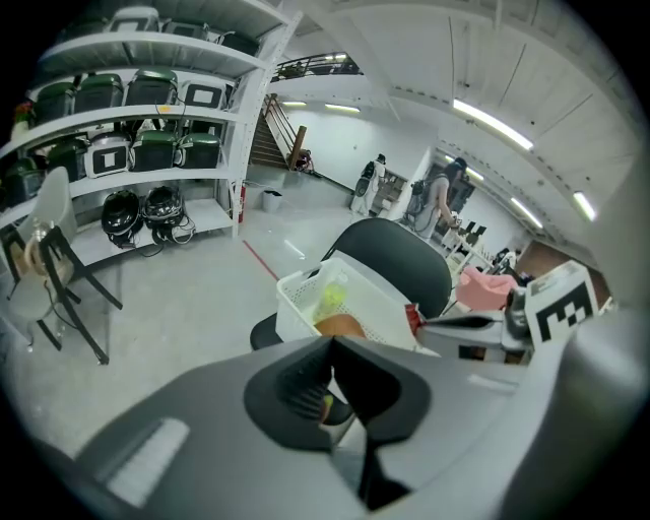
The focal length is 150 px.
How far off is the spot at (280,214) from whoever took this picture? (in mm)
2057 millimetres
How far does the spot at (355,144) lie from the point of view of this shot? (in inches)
149.8 inches
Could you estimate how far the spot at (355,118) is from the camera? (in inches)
138.2 inches
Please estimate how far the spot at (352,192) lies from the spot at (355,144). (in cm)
145.8 centimetres
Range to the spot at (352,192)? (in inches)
164.3 inches
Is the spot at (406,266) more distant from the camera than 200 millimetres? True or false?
True
